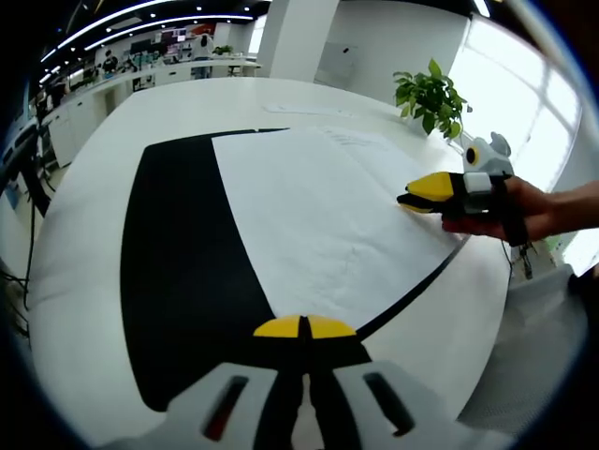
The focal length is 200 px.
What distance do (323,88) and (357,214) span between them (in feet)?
3.068

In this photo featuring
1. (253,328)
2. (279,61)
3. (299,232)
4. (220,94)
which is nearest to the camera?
(253,328)

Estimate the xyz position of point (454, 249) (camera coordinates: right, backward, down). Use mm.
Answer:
(202, -204, 33)

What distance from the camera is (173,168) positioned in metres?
0.196

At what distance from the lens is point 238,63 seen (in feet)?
5.318

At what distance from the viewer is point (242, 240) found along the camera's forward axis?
0.155 metres

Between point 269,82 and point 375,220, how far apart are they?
0.797 metres

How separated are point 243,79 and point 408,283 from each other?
0.949 meters

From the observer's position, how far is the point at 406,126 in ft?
2.428

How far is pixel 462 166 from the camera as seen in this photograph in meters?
0.647

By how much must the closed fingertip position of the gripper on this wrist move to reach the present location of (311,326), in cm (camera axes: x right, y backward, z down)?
(0.1, 1.8, -0.3)

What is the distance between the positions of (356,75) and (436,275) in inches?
129.72

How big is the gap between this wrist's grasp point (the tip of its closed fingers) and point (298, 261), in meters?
0.048

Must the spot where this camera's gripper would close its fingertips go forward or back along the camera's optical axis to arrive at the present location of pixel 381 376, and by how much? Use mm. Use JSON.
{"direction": "back", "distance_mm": 63}

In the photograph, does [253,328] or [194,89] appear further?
[194,89]

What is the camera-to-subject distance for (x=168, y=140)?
0.776 ft

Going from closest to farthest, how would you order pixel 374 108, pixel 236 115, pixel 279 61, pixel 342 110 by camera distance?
pixel 236 115, pixel 342 110, pixel 374 108, pixel 279 61

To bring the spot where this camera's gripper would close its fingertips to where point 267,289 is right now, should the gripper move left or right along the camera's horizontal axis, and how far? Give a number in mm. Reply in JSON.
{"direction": "left", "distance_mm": 28}

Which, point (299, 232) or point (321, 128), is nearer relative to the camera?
point (299, 232)

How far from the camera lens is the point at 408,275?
163 millimetres

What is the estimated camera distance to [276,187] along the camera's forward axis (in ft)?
0.678

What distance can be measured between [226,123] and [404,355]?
405 millimetres

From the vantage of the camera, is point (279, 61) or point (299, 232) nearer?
point (299, 232)

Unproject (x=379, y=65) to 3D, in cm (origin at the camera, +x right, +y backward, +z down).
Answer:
(111.2, -197.7, -229.7)

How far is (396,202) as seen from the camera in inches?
9.19

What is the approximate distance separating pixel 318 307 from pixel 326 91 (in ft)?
3.161

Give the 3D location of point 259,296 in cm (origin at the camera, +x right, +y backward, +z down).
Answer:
(-3.0, -13.0, 5.0)
